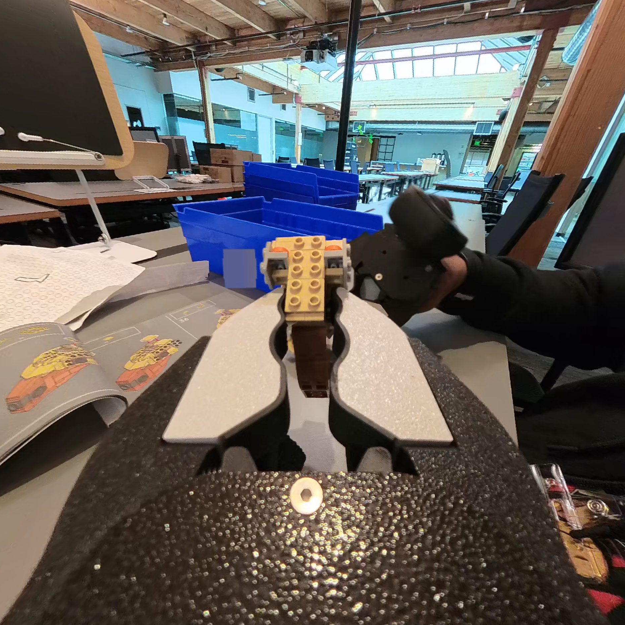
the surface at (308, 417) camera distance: 21.6cm
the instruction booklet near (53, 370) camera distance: 19.3cm
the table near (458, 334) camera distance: 34.1cm
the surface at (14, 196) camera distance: 155.0cm
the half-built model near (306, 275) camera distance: 11.5cm
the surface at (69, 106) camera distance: 44.0cm
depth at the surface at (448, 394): 7.3cm
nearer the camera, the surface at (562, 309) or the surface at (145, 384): the surface at (145, 384)
